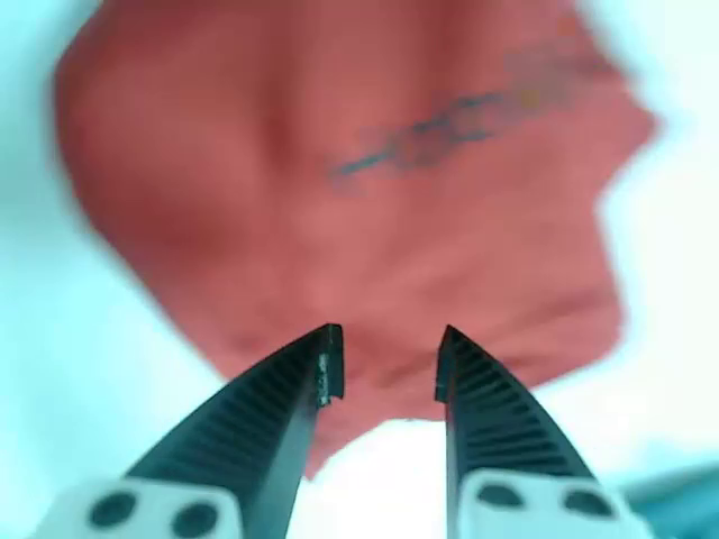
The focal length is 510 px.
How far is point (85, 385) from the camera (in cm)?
20.4
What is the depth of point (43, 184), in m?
0.173
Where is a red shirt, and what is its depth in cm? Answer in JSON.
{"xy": [337, 192], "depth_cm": 17.6}
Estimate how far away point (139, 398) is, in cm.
20.6
